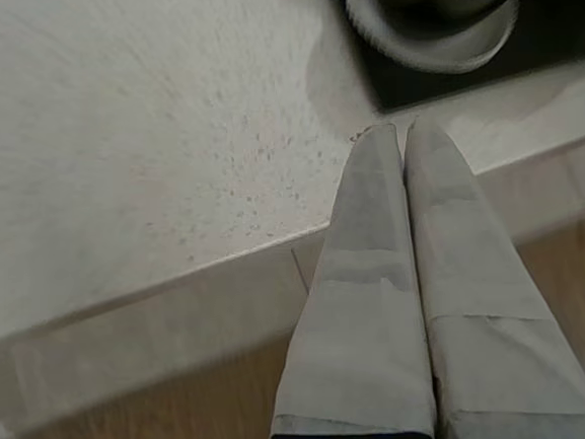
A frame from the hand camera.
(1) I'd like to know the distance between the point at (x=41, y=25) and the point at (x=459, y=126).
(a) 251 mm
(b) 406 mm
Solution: a
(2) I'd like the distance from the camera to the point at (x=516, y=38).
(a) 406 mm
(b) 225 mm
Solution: a
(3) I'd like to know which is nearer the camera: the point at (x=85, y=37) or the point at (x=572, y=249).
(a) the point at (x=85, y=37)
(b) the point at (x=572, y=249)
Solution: a
